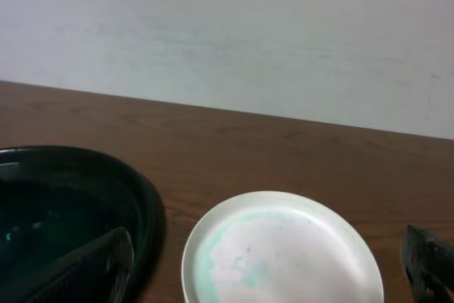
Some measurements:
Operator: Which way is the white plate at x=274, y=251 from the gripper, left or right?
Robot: right
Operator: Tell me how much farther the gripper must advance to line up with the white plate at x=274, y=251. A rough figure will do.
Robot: ~0.14 meters
